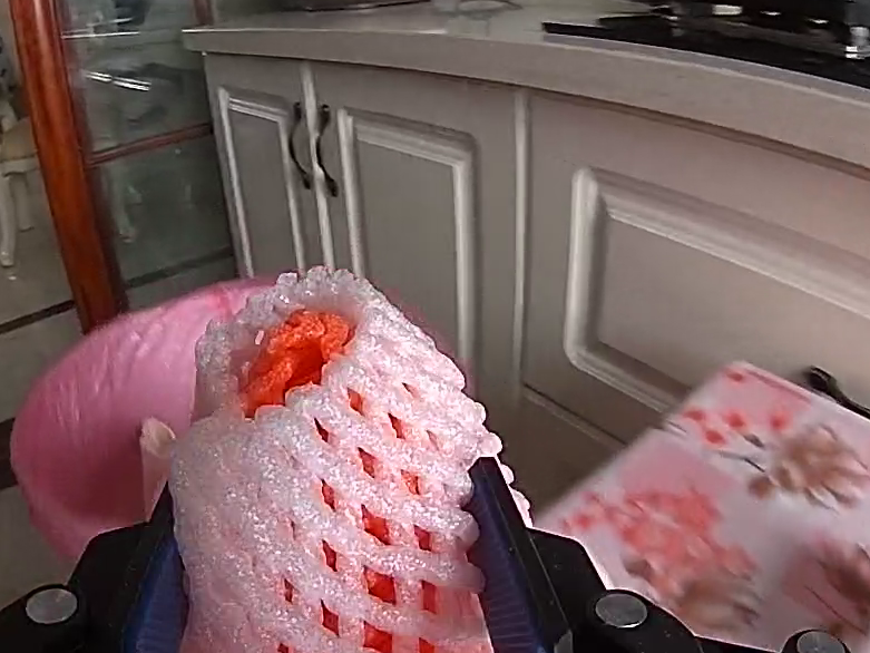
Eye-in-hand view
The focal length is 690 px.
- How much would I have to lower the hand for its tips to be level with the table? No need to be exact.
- 18 cm.
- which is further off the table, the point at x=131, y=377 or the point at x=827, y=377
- The point at x=131, y=377.
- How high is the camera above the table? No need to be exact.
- 27 cm.
